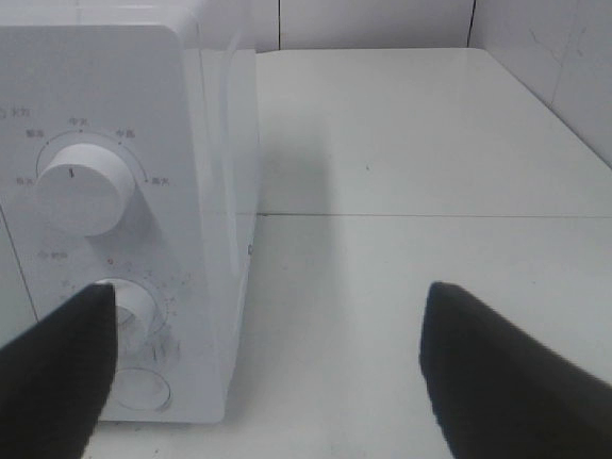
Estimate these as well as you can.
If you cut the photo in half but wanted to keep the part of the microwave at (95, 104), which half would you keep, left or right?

Left.

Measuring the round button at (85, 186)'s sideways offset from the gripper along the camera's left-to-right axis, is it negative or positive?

Negative.

